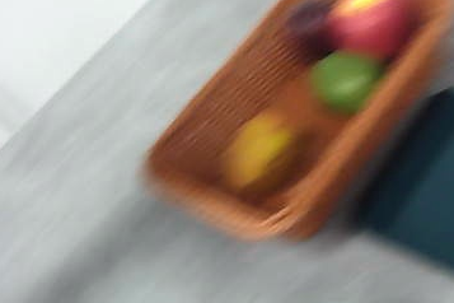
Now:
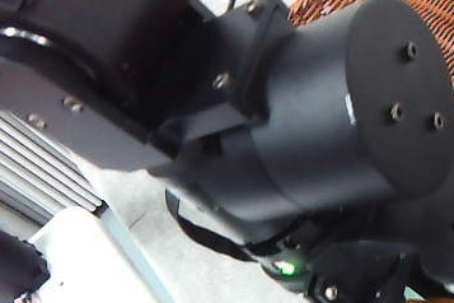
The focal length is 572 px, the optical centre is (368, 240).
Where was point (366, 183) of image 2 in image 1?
moved
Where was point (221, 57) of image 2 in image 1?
moved
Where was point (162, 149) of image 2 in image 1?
moved
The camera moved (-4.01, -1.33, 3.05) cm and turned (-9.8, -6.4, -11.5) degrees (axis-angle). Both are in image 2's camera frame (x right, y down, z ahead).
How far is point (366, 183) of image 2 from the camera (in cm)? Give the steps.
In image 1: it moved, so can't triangulate
Estimated depth ≈ 15.6 cm
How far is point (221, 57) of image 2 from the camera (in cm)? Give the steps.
In image 1: it moved, so can't triangulate
Estimated depth ≈ 16.0 cm
